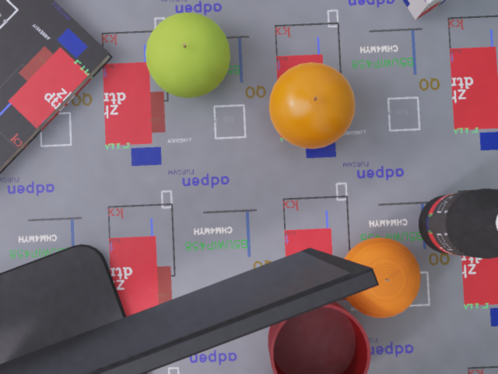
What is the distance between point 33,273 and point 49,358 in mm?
282

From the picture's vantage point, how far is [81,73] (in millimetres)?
825

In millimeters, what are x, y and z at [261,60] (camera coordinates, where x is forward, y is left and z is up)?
(846, -13, 131)

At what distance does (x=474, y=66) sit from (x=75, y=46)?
0.41 metres

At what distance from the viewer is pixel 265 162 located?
840 millimetres

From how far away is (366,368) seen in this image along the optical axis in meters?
0.74

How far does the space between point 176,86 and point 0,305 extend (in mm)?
283

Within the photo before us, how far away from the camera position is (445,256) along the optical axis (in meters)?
0.83

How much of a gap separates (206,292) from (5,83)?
0.34 meters

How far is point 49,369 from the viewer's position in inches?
18.07

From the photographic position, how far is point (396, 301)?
768mm

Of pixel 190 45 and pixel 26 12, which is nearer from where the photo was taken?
pixel 190 45

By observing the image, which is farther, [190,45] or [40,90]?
[40,90]

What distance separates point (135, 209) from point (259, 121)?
156 millimetres

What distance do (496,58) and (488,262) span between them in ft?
0.69

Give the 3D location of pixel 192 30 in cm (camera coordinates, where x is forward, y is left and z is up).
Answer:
(77.2, 5.3, 14.7)

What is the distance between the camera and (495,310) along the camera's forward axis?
0.83 m

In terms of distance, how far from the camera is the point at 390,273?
76.3 cm

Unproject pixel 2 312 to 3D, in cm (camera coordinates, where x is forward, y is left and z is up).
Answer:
(82.3, 24.8, -12.6)

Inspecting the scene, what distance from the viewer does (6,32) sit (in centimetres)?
82.7

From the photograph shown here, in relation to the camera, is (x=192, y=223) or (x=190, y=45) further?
(x=192, y=223)
